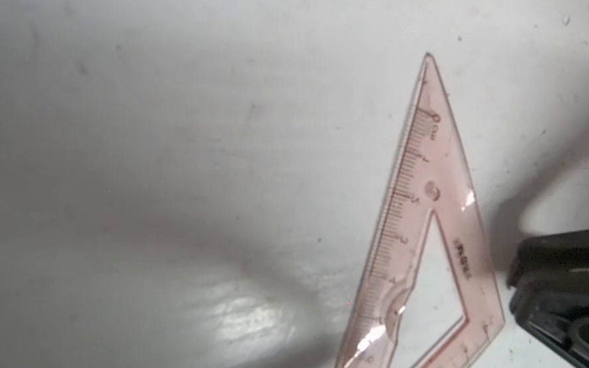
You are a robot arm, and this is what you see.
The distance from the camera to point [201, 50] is 3.2 inches.
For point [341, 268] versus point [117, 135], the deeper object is point [341, 268].
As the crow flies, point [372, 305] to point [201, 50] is 2.7 inches.
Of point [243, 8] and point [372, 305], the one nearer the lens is point [243, 8].
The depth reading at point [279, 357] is 4.0 inches.
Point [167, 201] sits 3.3 inches from the camera.
